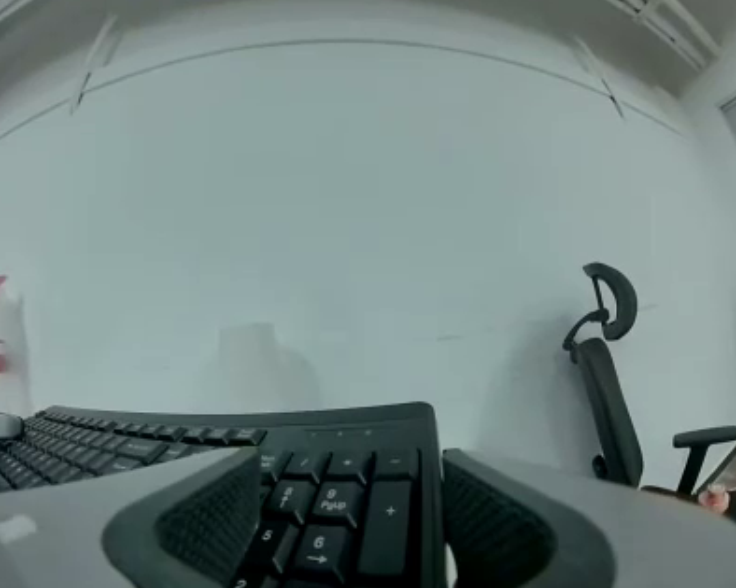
Q1. Report the depth value at the spot at pixel 264,284. (in inches) Leave out the unit.
A1. 26.6

Q2. Distance, the spot at pixel 264,284 to the spot at pixel 243,338 (inches)? Leave out the unit.
A2. 8.1

Q3. From where this photo was taken, how far away is the spot at pixel 337,202 (inches)? Leave out the unit.
A3. 29.4

